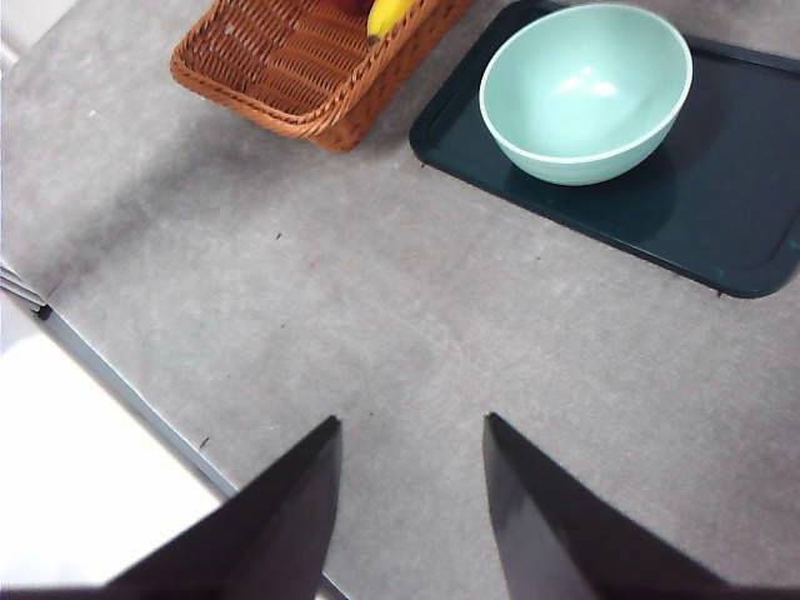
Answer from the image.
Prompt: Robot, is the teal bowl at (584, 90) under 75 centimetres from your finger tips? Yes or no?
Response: yes

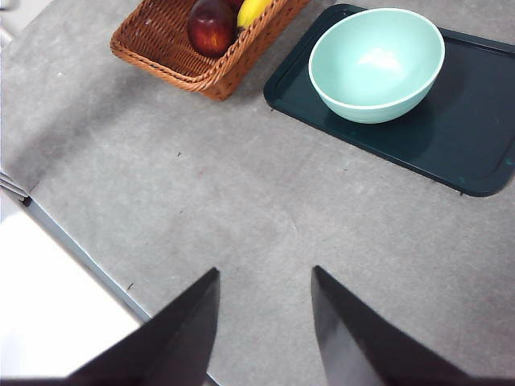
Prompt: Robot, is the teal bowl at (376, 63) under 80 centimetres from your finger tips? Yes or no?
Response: yes

